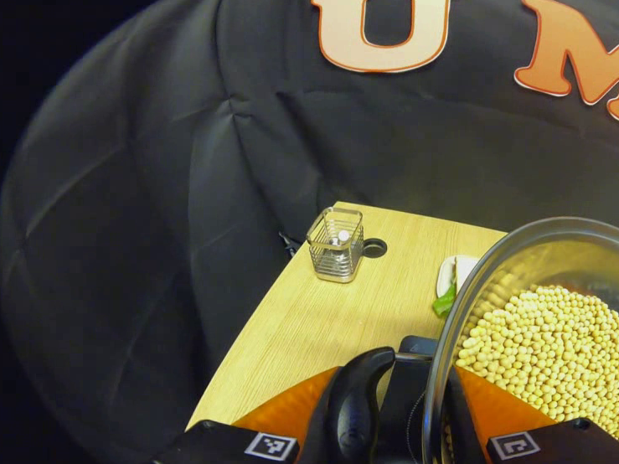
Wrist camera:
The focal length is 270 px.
Q: What's the distance to the spot at pixel (260, 341) from the camera position, in centimeters? No need to be exact.
A: 38
Q: Q: distance between the spot at pixel (587, 208) and the spot at pixel (450, 344), in centimeters? No need to be exact.
A: 62
Q: Need to know the nearer one: the spot at pixel (292, 428) or the spot at pixel (539, 316).
A: spot at pixel (292, 428)
Q: Depth reading at the spot at pixel (581, 313), in centimeters? No need to be exact.
A: 13
Q: What's the distance to the spot at pixel (450, 344) from the camera position, in centimeters? No need to be exact.
A: 10
Q: How far back from the lens is the spot at pixel (614, 250), in centimeters? No need to be exact.
A: 11
Q: The spot at pixel (587, 208) — depth, in centimeters? No need to be exact.
A: 36
